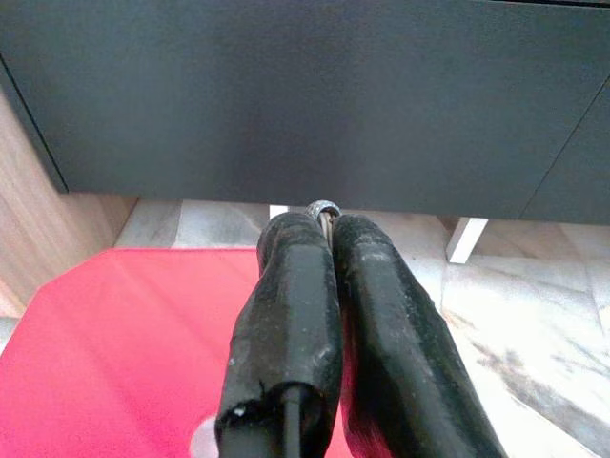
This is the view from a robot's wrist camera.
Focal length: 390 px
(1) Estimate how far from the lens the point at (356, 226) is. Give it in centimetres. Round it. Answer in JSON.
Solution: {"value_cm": 8}
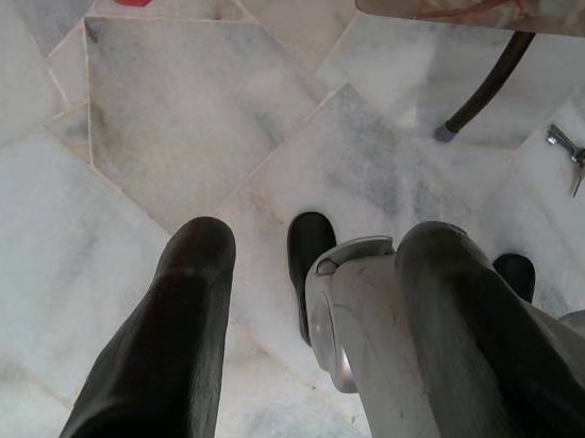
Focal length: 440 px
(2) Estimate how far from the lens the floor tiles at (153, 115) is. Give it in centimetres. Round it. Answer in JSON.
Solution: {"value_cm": 63}
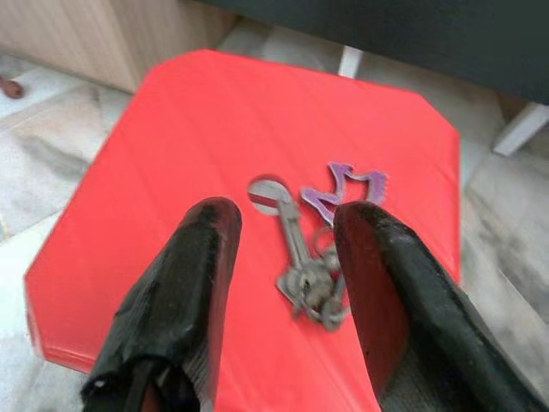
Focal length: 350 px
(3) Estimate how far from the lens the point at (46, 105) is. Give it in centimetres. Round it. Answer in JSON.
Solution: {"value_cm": 86}
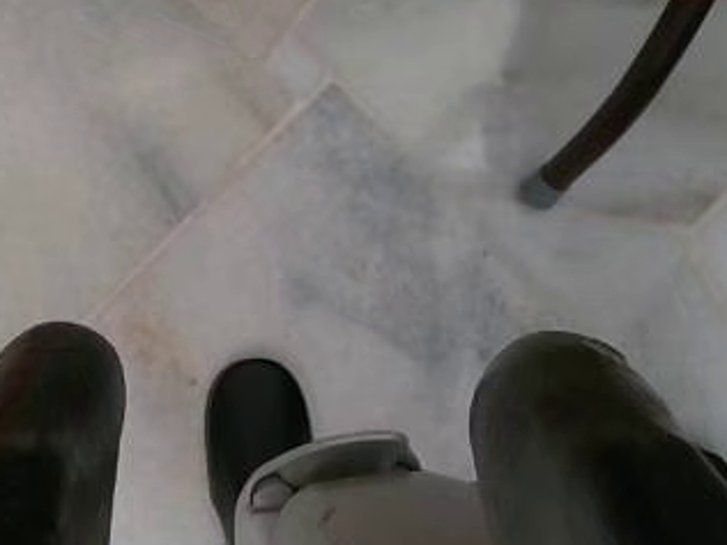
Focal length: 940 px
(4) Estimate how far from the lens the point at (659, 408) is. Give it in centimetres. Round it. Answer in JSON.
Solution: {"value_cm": 9}
